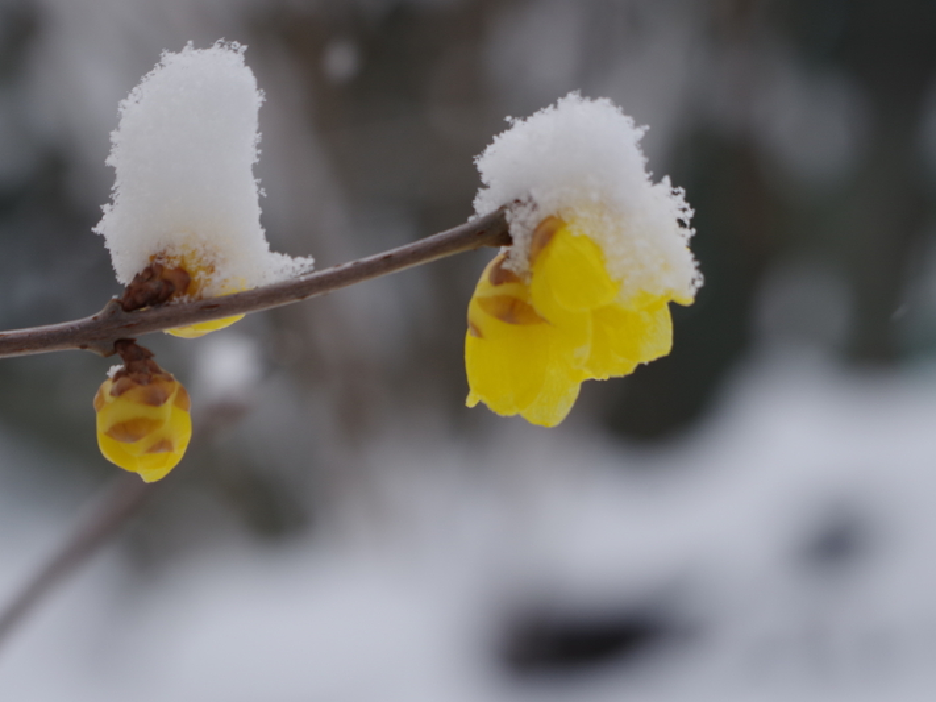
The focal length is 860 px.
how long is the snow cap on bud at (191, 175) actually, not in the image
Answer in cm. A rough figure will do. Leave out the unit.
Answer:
3
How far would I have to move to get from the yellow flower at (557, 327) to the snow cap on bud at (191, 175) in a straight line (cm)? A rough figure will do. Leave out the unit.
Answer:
4
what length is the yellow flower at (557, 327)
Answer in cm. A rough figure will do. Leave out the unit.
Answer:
2
